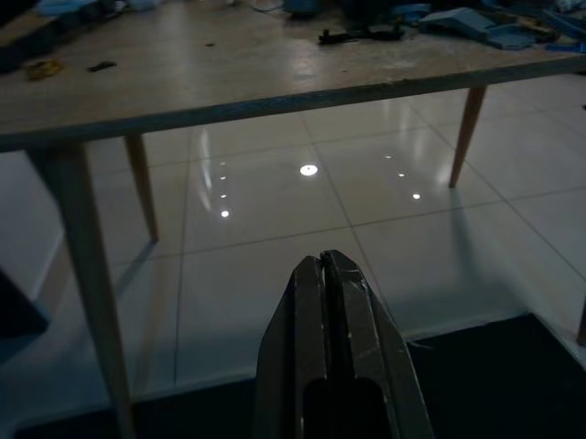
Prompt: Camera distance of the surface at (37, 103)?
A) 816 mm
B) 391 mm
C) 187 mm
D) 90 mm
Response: B) 391 mm

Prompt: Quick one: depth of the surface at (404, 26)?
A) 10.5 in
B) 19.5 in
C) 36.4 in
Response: B) 19.5 in

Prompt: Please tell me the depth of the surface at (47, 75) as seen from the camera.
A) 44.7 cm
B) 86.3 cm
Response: A) 44.7 cm

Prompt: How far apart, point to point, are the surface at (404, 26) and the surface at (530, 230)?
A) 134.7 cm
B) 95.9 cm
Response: B) 95.9 cm

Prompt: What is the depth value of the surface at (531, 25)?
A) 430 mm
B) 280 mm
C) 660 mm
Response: A) 430 mm

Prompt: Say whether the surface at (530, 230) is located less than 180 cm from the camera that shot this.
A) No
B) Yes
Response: B) Yes

